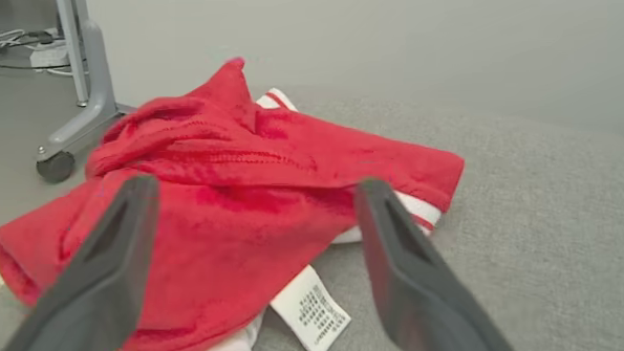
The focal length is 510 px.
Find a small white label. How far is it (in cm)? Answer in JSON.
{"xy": [306, 306], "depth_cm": 21.6}
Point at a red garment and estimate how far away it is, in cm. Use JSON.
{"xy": [259, 168], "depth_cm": 22.8}
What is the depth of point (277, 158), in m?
0.234
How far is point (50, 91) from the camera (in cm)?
115.8
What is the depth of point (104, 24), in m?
0.903
